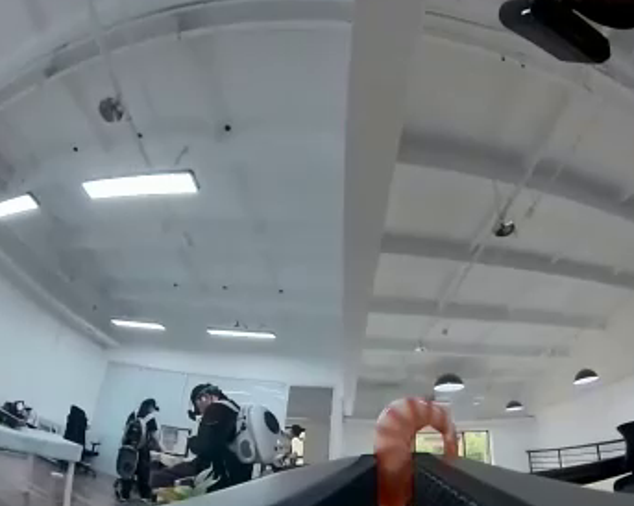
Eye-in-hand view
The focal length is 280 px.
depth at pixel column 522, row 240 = 3.147 metres
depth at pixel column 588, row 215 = 2.528 metres
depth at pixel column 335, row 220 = 3.498 metres
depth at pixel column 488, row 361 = 5.303 metres
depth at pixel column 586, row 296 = 3.581 metres
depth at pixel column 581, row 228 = 2.701 metres
